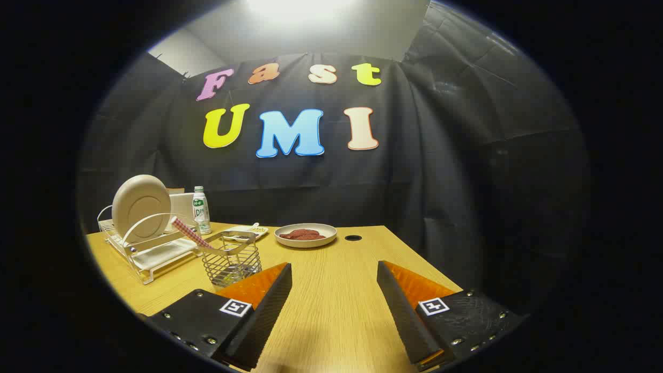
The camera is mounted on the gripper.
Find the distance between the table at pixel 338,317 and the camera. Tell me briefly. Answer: Depth: 0.161 m.
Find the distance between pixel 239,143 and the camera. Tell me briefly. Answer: Depth: 0.852 m.
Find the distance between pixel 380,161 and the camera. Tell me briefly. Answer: Depth: 0.887 m.
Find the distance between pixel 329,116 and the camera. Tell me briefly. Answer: Depth: 0.921 m.
